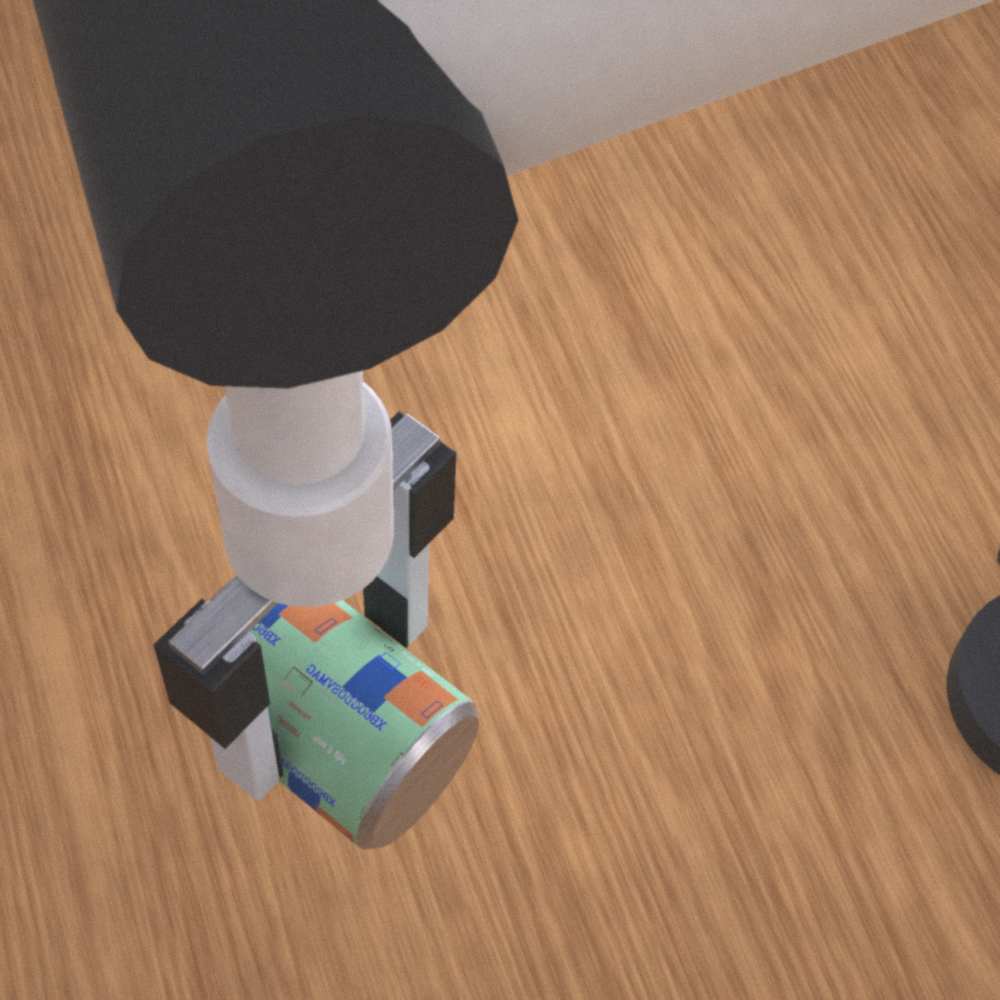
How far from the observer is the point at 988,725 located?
3.351 ft

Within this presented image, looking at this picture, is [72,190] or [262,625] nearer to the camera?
[262,625]

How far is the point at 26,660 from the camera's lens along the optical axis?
3.466 ft

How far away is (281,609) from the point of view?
0.716m

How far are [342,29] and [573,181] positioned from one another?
882mm

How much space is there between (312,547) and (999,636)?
1.975ft

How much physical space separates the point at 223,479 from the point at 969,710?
0.608 meters

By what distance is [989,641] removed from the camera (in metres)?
1.047

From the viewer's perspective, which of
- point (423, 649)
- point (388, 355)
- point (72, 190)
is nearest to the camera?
point (388, 355)

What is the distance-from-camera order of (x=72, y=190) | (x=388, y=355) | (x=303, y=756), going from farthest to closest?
(x=72, y=190) → (x=303, y=756) → (x=388, y=355)

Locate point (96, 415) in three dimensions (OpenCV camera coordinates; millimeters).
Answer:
(-260, -54, 1145)

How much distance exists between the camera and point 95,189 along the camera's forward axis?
0.407 m

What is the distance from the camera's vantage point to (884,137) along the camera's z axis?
4.228 ft

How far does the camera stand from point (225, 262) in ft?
1.314

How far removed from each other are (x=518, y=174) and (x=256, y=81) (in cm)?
89.5

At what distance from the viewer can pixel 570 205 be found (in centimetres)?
124.6

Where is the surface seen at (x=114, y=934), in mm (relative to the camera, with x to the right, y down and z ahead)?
(-212, 238, 976)

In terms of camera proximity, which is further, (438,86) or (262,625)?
(262,625)

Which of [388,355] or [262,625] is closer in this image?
[388,355]

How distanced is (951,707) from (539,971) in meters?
0.292

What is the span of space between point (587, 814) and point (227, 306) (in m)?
0.657

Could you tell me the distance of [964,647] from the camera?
3.435 ft

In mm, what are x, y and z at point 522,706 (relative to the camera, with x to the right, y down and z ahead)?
(13, 122, 1053)
